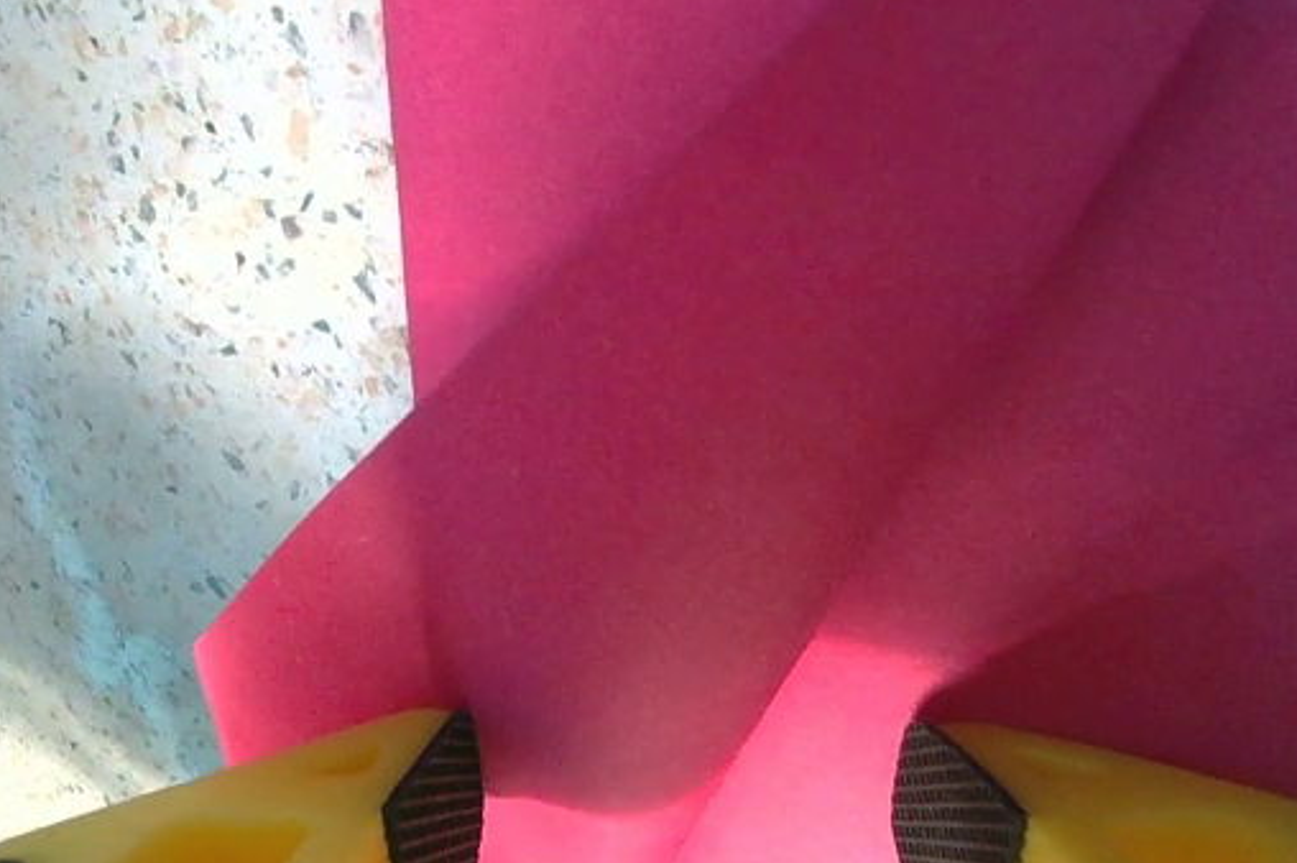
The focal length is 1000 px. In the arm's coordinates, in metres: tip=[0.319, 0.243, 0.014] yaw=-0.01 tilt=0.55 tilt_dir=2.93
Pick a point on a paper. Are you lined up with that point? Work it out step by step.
Paper: at (971, 312)
Going straight down, the gripper lands at: (716, 742)
Error right in the image ≈ 0.020 m
Error up in the image ≈ 0.045 m
Image right, in the arm's axes = (cos(yaw), sin(yaw)) = (cos(-0.01), sin(-0.01)) = (1.000, -0.010)
Image up, in the arm's axes = (-sin(yaw), cos(yaw)) = (0.010, 1.000)
Move = error right × image right + error up × image up = 0.020 × (1.000, -0.010) + 0.045 × (0.010, 1.000) = (0.020, 0.045) m
Goal = tip + move = (0.319, 0.243) + (0.020, 0.045) = (0.339, 0.288) m
Length of the move = √(0.020² + 0.045²) = 0.049 m
Lined up (within 0.02 m)? 0.049 ≥ 0.02, so no
